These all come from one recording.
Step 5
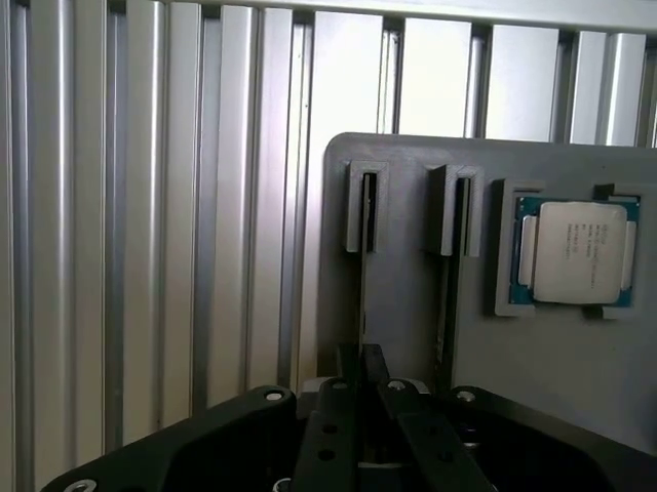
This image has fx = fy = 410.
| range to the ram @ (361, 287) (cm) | 17.1 |
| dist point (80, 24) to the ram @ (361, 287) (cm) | 16.6 |
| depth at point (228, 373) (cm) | 18.6 |
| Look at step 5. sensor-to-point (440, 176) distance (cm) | 16.1 |
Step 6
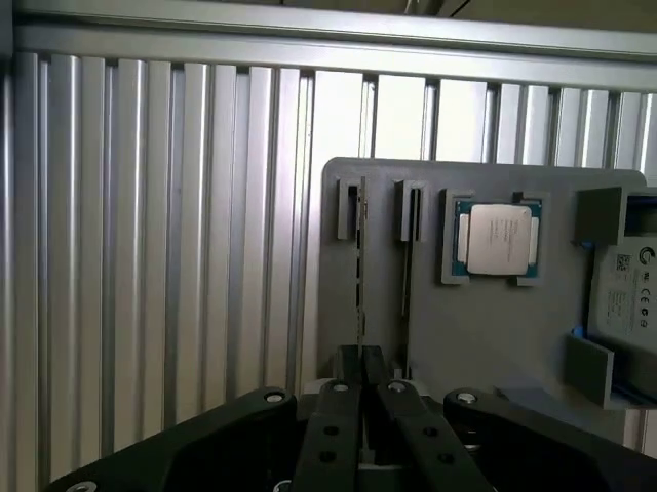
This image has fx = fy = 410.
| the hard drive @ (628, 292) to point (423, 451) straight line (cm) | 20.9 |
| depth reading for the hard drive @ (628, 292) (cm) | 22.3 |
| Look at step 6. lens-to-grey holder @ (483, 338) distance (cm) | 25.9 |
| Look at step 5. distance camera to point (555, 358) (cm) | 18.4 |
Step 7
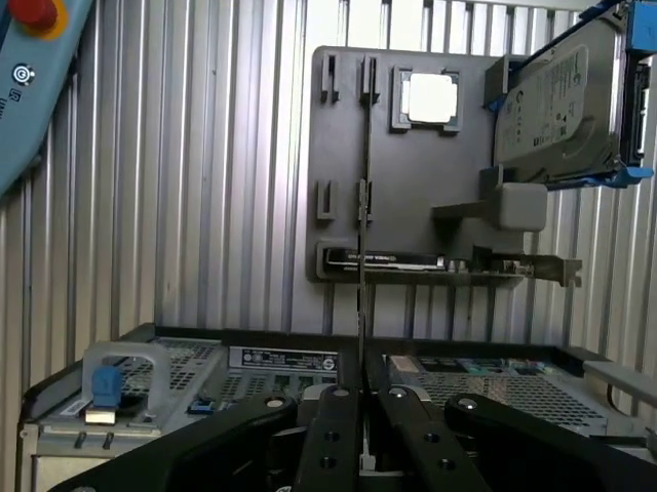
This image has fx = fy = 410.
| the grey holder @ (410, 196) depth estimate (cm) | 37.8 |
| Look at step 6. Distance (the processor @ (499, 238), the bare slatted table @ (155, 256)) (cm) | 21.3 |
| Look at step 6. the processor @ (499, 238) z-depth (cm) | 24.2 |
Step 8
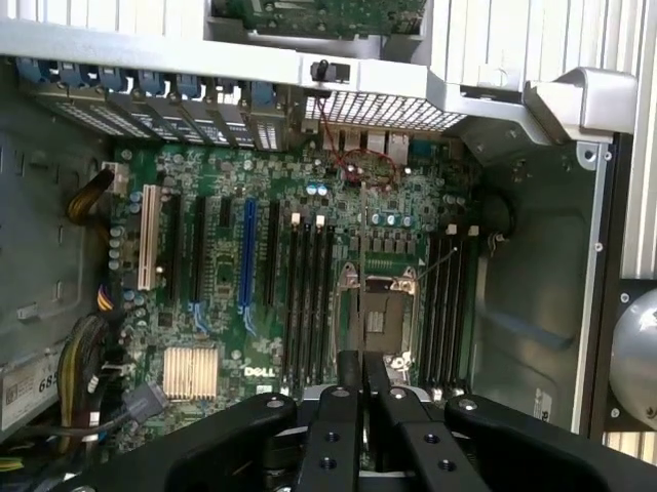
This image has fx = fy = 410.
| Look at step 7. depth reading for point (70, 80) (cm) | 36.2 |
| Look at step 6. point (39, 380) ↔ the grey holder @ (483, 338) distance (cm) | 28.8 |
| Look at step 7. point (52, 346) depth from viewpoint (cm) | 37.2 |
